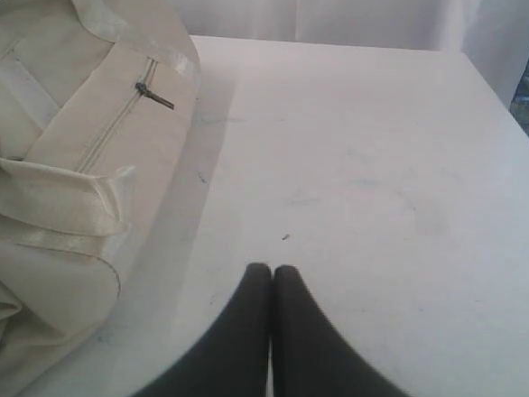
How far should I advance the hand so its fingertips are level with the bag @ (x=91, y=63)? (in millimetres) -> 290
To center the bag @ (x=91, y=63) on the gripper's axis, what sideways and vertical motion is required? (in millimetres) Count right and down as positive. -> [-149, -33]
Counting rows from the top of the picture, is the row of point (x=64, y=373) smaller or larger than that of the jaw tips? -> larger
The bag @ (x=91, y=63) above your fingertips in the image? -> yes
